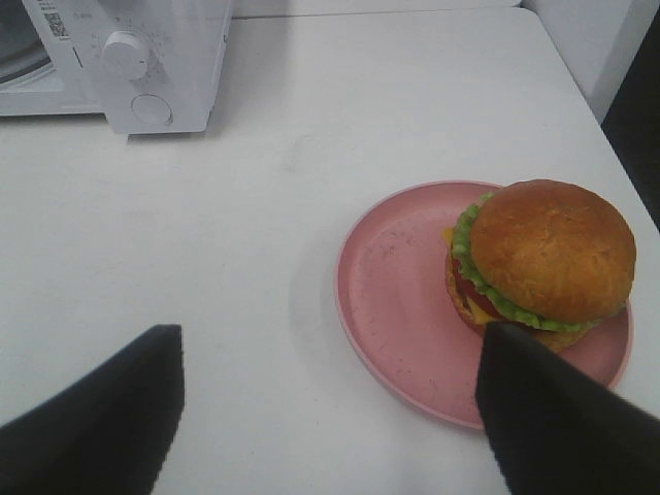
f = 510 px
* **distance from the burger at (541, 259) to the surface at (38, 229) (millimetres):** 417
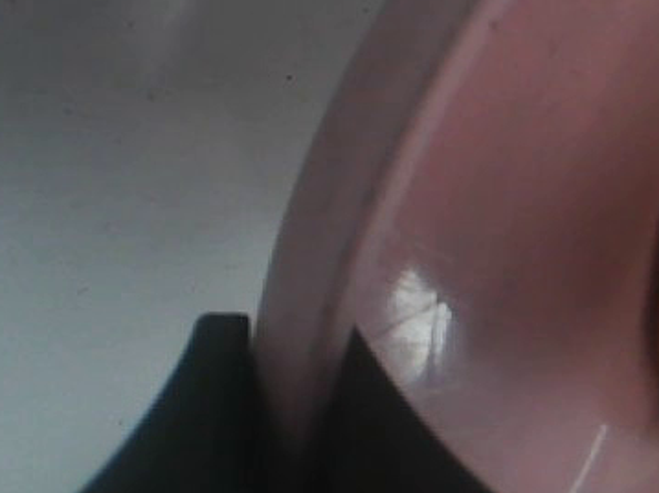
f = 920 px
* **distance from the pink plate at (507, 156) to the surface at (278, 131) (millimetres):** 118
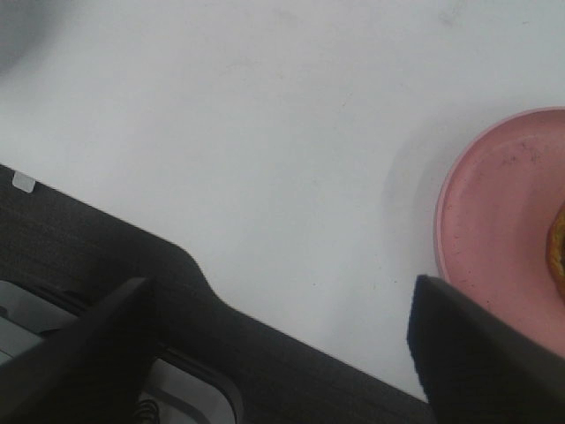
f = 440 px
* **distance from the burger at (558, 251) to the surface at (441, 203) (millimetres):** 82
